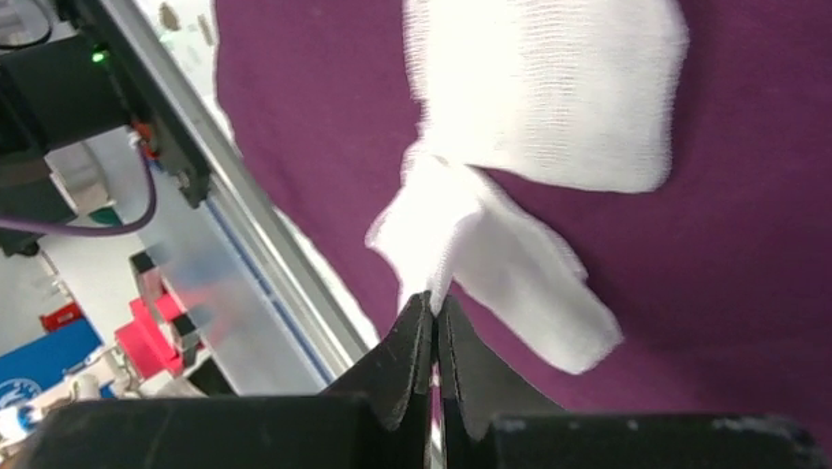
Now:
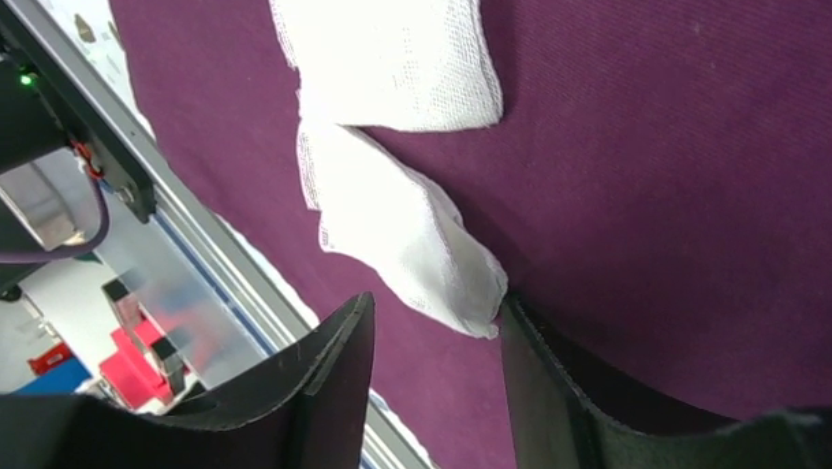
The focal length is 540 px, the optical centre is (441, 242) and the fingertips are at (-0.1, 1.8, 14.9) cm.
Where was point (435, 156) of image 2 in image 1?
[562, 208]
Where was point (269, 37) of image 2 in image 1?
[391, 63]
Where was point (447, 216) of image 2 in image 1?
[566, 270]
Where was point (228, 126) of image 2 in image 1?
[319, 136]
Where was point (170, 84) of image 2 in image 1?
[262, 86]
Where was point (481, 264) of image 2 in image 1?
[595, 320]
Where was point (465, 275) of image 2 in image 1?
[572, 324]
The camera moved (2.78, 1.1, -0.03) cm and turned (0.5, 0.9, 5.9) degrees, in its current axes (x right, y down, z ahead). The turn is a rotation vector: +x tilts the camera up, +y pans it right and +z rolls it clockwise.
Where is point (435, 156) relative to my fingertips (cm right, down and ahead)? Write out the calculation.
In image 1: (562, 208)
Lens distortion: small
Corrected for the turn = (562, 208) rotated by (-0.5, -0.9, -5.9) degrees = (549, 201)
Disparity in x = 549 - 435 = 114 px
Pixels from centre = 549 - 441 = 108 px
Depth = (focal length * move right - pixels from centre * move ahead) / disparity = (540 * 2.78 - 108 * (-0.03)) / 114 = (1501.2 - (-3.24)) / 114 = 1504.44 / 114 = 13.2 cm
Right of the camera = (x - centre x) * depth / focal length = (435 - 441) * 13.2 / 540 = -0.1 cm
Down from the camera = (y - centre y) * depth / focal length = (156 - 242) * 13.2 / 540 = -2.1 cm
Offset = (right, down, depth) - fingertips = (-0.1, -2.1, 13.2) - (-0.1, 1.8, 14.9) = (0.0, -3.9, -1.7) cm
Would closing now pinch that exact spot? no
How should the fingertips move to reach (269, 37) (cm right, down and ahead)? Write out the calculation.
In image 1: (391, 63)
Lens distortion: small
Corrected for the turn = (391, 63) rotated by (-0.5, -0.9, -5.9) degrees = (365, 74)
Disparity in x = 365 - 269 = 96 px
Pixels from centre = 365 - 441 = -76 px
Depth = (focal length * move right - pixels from centre * move ahead) / disparity = (540 * 2.78 - (-76) * (-0.03)) / 96 = (1501.2 - 2.28) / 96 = 1498.92 / 96 = 15.6 cm
Right of the camera = (x - centre x) * depth / focal length = (269 - 441) * 15.6 / 540 = -5.0 cm
Down from the camera = (y - centre y) * depth / focal length = (37 - 242) * 15.6 / 540 = -5.9 cm
Offset = (right, down, depth) - fingertips = (-5.0, -5.9, 15.6) - (-0.1, 1.8, 14.9) = (-4.9, -7.7, 0.7) cm
Would closing now pinch that exact spot? no
